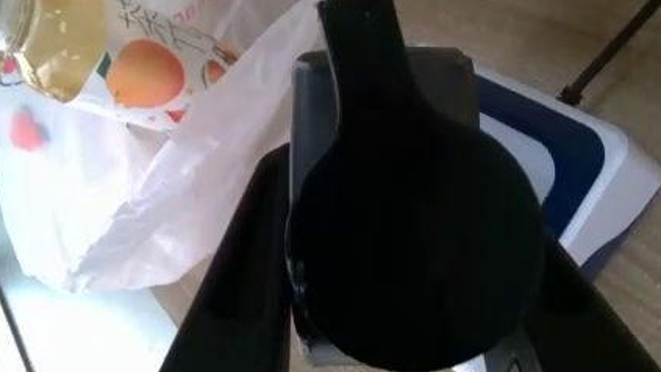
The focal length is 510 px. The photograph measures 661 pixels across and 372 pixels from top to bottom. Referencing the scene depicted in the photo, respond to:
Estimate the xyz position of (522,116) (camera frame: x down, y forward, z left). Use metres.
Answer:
(-0.023, 0.172, -0.065)

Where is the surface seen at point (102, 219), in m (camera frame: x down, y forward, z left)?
(0.023, 0.346, 0.156)

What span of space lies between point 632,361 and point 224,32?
1.228 feet

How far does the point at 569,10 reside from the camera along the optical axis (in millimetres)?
233

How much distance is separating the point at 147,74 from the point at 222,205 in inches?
3.50

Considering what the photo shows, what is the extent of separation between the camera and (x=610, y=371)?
0.072 m

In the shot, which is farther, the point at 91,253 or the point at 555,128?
the point at 91,253

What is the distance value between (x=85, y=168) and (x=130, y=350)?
4.972 ft

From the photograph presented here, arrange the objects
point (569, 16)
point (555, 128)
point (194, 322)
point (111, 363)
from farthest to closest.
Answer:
1. point (111, 363)
2. point (569, 16)
3. point (555, 128)
4. point (194, 322)

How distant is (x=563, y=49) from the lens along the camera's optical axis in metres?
0.232

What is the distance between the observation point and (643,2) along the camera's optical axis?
214 mm

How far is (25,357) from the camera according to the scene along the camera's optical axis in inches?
82.30

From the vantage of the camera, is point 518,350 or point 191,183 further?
point 191,183

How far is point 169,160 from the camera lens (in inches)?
10.08

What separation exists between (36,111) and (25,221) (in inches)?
2.77

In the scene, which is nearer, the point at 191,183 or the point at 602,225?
the point at 602,225

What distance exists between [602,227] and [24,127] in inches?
12.92

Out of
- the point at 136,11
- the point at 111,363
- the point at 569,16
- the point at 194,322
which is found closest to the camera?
the point at 194,322

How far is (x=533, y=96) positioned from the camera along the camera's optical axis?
0.564ft

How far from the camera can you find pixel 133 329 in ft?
5.507

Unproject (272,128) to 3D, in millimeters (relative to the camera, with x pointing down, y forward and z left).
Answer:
(-32, 289, 33)

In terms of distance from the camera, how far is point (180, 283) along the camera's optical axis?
1.248 feet

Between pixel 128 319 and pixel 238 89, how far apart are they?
164.9 centimetres
